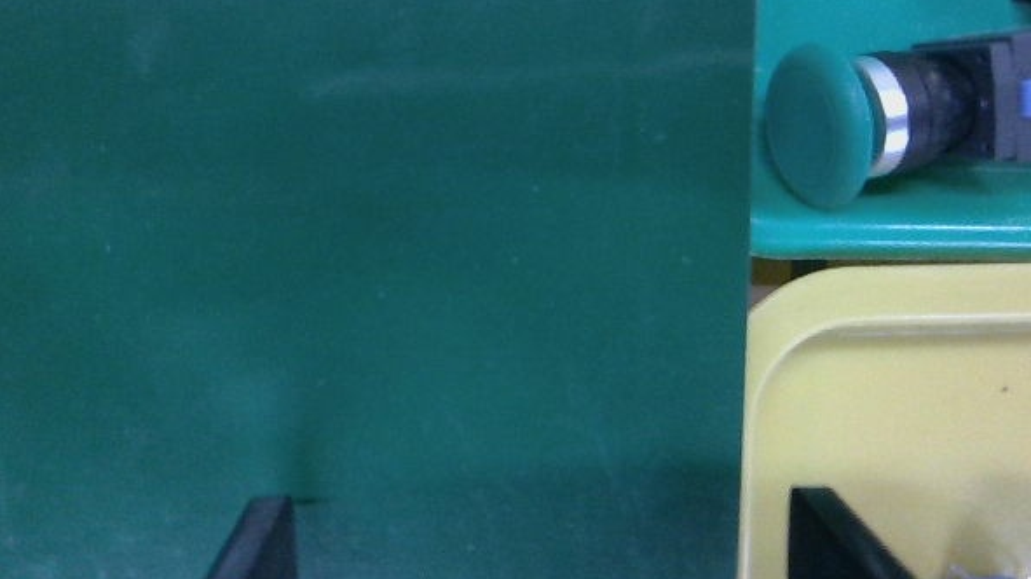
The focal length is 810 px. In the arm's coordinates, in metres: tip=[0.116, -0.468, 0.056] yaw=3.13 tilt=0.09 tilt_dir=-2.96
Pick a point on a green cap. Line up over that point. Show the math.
Green cap: at (819, 121)
Going straight down, the gripper lands at: (535, 510)
Gap right in the picture ~ 0.070 m
Gap up in the picture ~ 0.076 m
Picture right, in the arm's axes = (cos(yaw), sin(yaw)) = (cos(3.13), sin(3.13)) = (-1.000, 0.012)
Picture up, in the arm's axes = (-sin(yaw), cos(yaw)) = (-0.012, -1.000)
Move = gap right * picture right + gap up * picture up = 0.070 * (-1.000, 0.012) + 0.076 * (-0.012, -1.000) = (-0.071, -0.075) m
Goal = tip + move = (0.116, -0.468) + (-0.071, -0.075) = (0.045, -0.543) m
Length of the move = sqrt((-0.071)**2 + (-0.075)**2) = 0.103 m
Lined up to begin with (within 0.02 m)? 0.103 >= 0.02, so no
